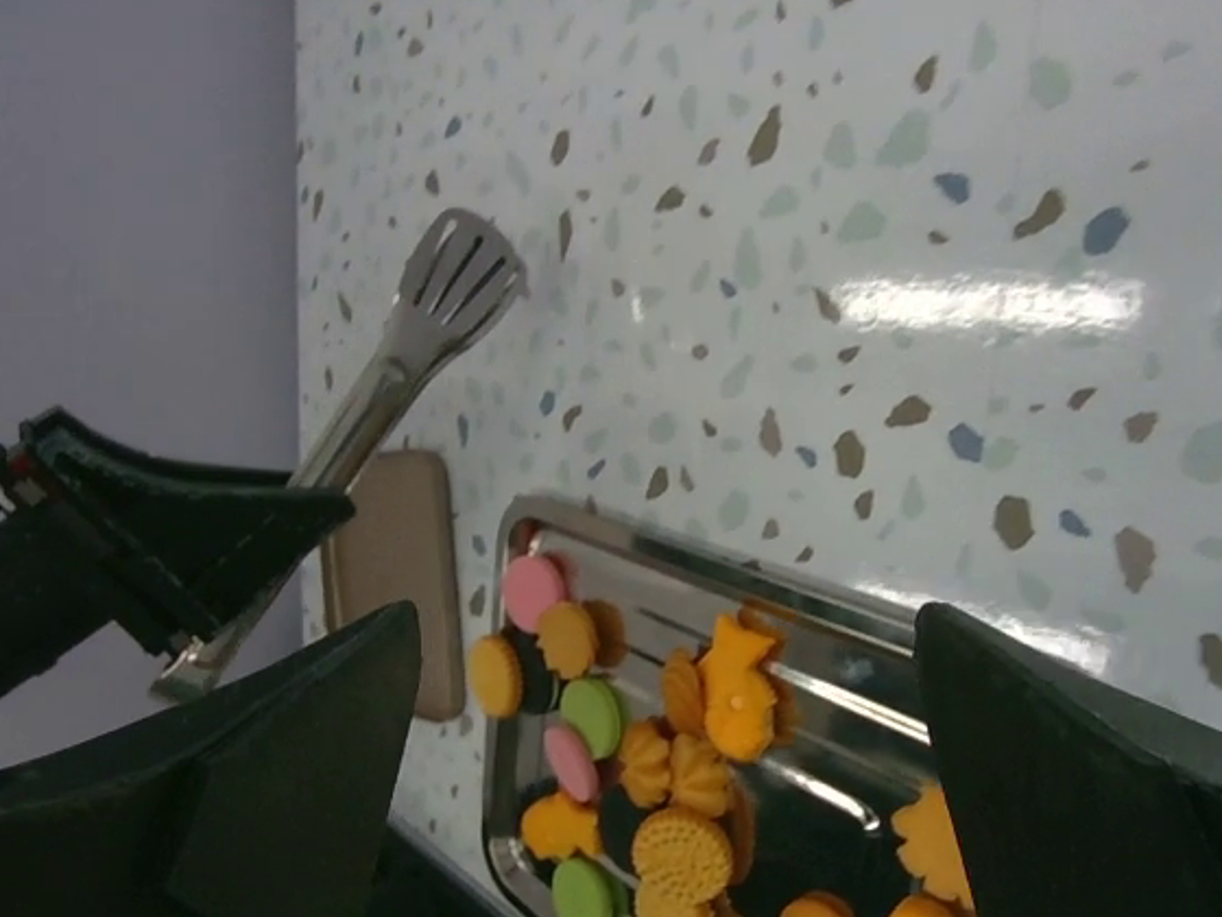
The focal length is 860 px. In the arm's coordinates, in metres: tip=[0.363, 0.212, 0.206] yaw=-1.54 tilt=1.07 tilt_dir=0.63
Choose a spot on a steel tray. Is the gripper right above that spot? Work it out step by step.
Steel tray: pixel (858, 760)
Where the gripper would land: (1085, 545)
Error right in the image ≈ -0.088 m
Error up in the image ≈ -0.095 m
Image right, in the arm's axes = (cos(yaw), sin(yaw)) = (cos(-1.54), sin(-1.54)) = (0.031, -1.000)
Image up, in the arm's axes = (-sin(yaw), cos(yaw)) = (1.000, 0.031)
Move = error right × image right + error up × image up = -0.088 × (0.031, -1.000) + (-0.095) × (1.000, 0.031) = (-0.098, 0.085) m
Target = tip + move = (0.363, 0.212) + (-0.098, 0.085) = (0.265, 0.297) m
Length of the move = √((-0.098)² + 0.085²) = 0.130 m
Lined up (within 0.02 m)? 0.130 ≥ 0.02, so no
